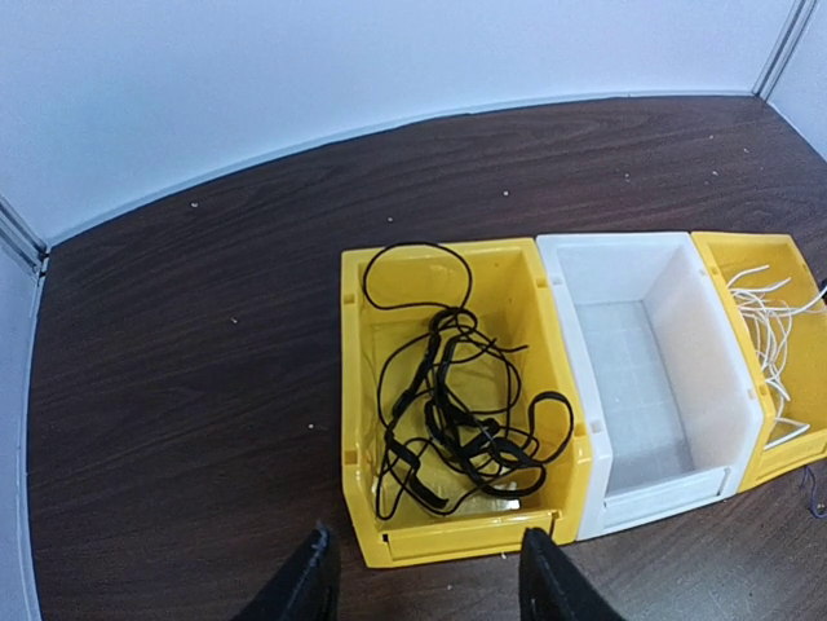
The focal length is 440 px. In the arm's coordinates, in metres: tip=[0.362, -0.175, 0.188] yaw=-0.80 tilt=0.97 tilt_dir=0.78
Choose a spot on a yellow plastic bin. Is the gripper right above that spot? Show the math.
Yellow plastic bin: pixel (512, 304)
Spot straight below the gripper: (430, 557)
Offset right in the picture ≈ 0.054 m
Offset up in the picture ≈ 0.156 m
Picture right, in the arm's axes = (cos(yaw), sin(yaw)) = (cos(-0.80), sin(-0.80)) = (0.697, -0.717)
Picture up, in the arm's axes = (-sin(yaw), cos(yaw)) = (0.717, 0.697)
Move = offset right × picture right + offset up × picture up = 0.054 × (0.697, -0.717) + 0.156 × (0.717, 0.697) = (0.149, 0.070) m
Goal = tip + move = (0.362, -0.175) + (0.149, 0.070) = (0.511, -0.105) m
Length of the move = √(0.149² + 0.070²) = 0.165 m
Lined up (within 0.02 m)? 0.165 ≥ 0.02, so no
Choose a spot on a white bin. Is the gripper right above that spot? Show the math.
White bin: pixel (655, 359)
Spot straight below the gripper: (430, 557)
Offset right in the picture ≈ 0.175 m
Offset up in the picture ≈ 0.134 m
Picture right, in the arm's axes = (cos(yaw), sin(yaw)) = (cos(-0.80), sin(-0.80)) = (0.697, -0.717)
Picture up, in the arm's axes = (-sin(yaw), cos(yaw)) = (0.717, 0.697)
Move = offset right × picture right + offset up × picture up = 0.175 × (0.697, -0.717) + 0.134 × (0.717, 0.697) = (0.218, -0.032) m
Goal = tip + move = (0.362, -0.175) + (0.218, -0.032) = (0.580, -0.207) m
Length of the move = √(0.218² + (-0.032)²) = 0.220 m
Lined up (within 0.02 m)? 0.220 ≥ 0.02, so no
